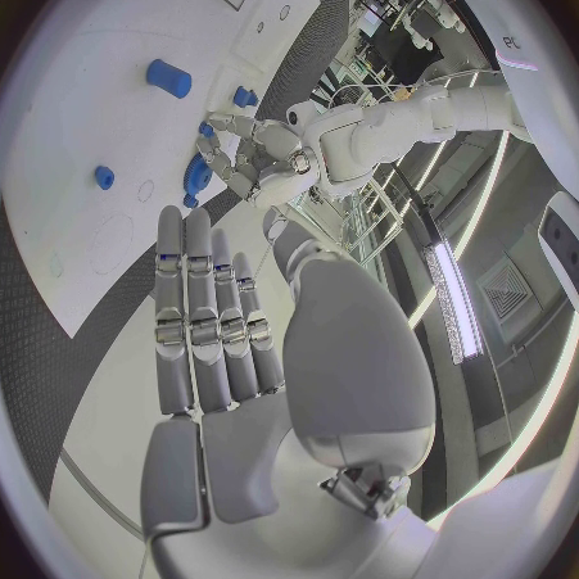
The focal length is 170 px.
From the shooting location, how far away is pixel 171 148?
6.07 inches

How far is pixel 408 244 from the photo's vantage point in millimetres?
2280

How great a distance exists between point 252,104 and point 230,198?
30.8 cm

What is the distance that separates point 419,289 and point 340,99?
2.161 meters

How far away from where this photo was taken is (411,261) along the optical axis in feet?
7.120

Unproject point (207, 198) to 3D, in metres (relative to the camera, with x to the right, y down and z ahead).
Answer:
(-0.181, -0.161, 0.340)

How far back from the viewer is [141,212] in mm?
166

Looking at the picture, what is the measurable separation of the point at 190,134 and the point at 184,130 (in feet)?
0.054

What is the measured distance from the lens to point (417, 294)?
1954 millimetres

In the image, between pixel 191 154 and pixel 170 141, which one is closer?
pixel 170 141

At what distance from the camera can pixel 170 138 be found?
142mm

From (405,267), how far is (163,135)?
2.837 meters

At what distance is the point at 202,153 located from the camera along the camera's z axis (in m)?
0.193

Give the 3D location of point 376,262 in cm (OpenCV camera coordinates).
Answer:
(127.5, -31.6, 234.9)

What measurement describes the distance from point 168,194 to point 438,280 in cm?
76.5

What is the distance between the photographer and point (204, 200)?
336 millimetres

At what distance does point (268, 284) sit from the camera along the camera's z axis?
1008 millimetres

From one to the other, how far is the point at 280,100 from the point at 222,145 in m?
0.221

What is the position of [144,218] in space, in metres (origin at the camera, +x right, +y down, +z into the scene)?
(-0.193, -0.075, 0.178)
